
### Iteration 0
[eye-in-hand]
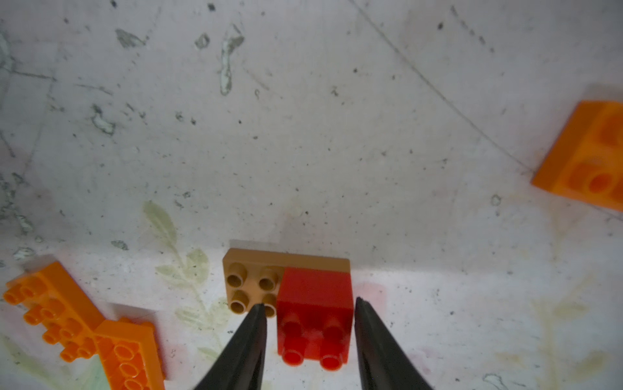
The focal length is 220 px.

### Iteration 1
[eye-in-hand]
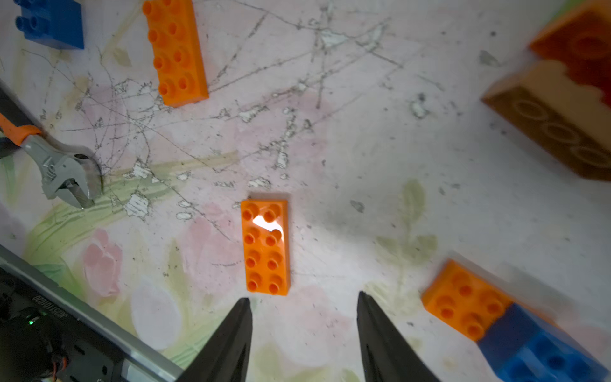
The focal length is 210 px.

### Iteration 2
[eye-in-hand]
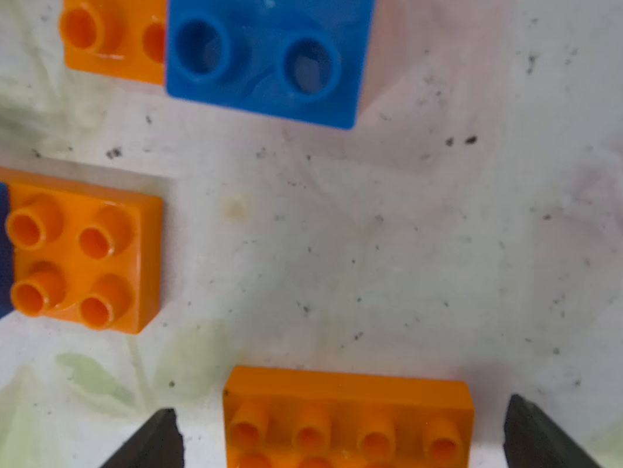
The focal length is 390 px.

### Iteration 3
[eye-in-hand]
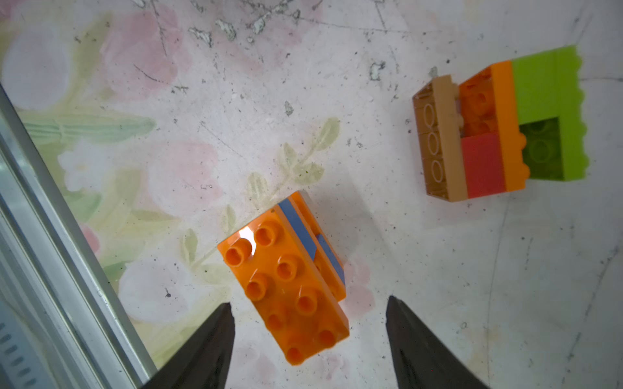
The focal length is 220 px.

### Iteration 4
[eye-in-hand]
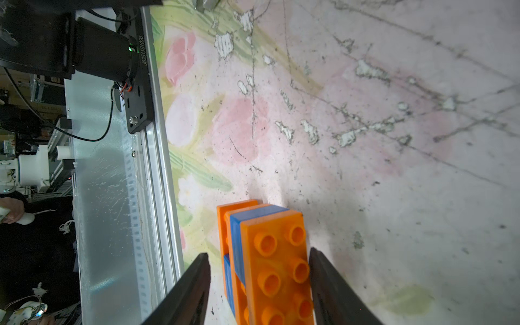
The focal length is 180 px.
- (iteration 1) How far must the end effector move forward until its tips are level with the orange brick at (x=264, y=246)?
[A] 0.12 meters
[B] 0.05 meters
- [B] 0.05 meters
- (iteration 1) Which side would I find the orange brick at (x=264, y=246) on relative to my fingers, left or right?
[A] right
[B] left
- [B] left
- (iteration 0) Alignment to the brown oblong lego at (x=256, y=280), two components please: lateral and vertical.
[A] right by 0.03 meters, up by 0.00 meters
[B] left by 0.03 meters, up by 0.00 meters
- [B] left by 0.03 meters, up by 0.00 meters
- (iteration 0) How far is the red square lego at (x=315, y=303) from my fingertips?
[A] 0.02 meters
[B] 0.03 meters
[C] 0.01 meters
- [C] 0.01 meters
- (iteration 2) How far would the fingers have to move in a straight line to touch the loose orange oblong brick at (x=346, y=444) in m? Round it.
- 0.01 meters
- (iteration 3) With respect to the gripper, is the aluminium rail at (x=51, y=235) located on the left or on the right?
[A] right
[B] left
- [B] left
